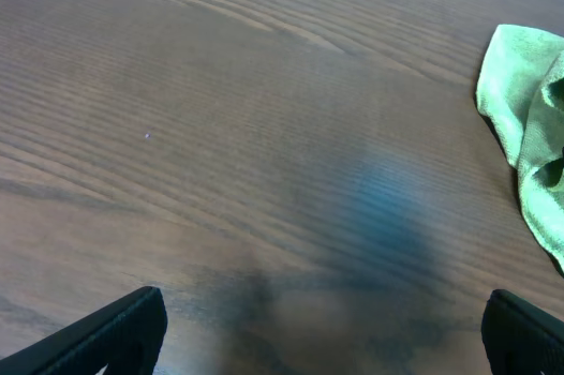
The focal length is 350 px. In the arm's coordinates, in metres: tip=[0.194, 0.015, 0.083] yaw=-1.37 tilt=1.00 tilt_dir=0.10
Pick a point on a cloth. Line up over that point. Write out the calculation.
Cloth: at (562, 86)
Spot straight below the gripper: (288, 344)
Error right in the image ≈ 0.176 m
Error up in the image ≈ 0.161 m
Image right, in the arm's axes = (cos(yaw), sin(yaw)) = (cos(-1.37), sin(-1.37)) = (0.199, -0.980)
Image up, in the arm's axes = (-sin(yaw), cos(yaw)) = (0.980, 0.199)
Move = error right * image right + error up * image up = 0.176 * (0.199, -0.980) + 0.161 * (0.980, 0.199) = (0.193, -0.140) m
Target = tip + move = (0.194, 0.015) + (0.193, -0.140) = (0.387, -0.125) m
Length of the move = sqrt(0.193^2 + (-0.140)^2) = 0.238 m
Lined up before the move (within 0.02 m)? 0.238 >= 0.02, so no
